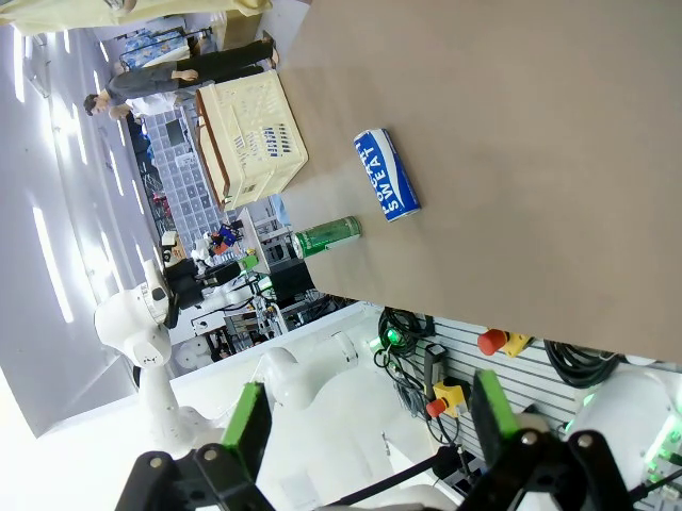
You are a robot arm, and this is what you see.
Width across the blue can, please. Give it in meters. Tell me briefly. The blue can: about 0.049 meters.
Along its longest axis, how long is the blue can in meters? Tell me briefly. Around 0.129 meters long.
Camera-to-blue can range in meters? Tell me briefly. About 0.513 meters.
